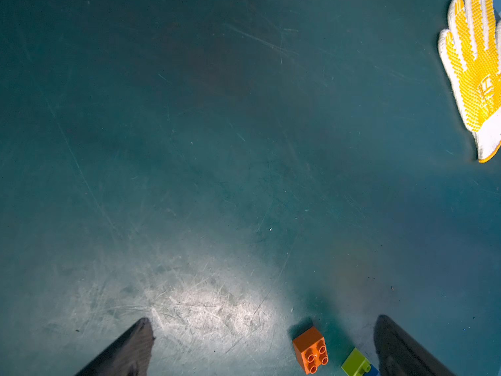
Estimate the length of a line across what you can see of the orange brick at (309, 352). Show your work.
Actual size ≈ 3.5 cm
Endpoints: (298, 360), (325, 342)
Size in pixels = √((325 - 298)² + (360 - 342)²) = 32 px
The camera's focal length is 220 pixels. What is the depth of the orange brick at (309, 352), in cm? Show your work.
Depth = focal length × actual size / size in pixels = 220 × 3.5 / 32 = 24.1 cm
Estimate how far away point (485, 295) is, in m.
0.44
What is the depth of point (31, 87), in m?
0.14
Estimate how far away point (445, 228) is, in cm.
34.8
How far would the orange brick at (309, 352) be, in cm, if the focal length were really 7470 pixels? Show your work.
Depth = focal length × actual size / size in pixels = 7470 × 3.5 / 32 = 817.0 cm
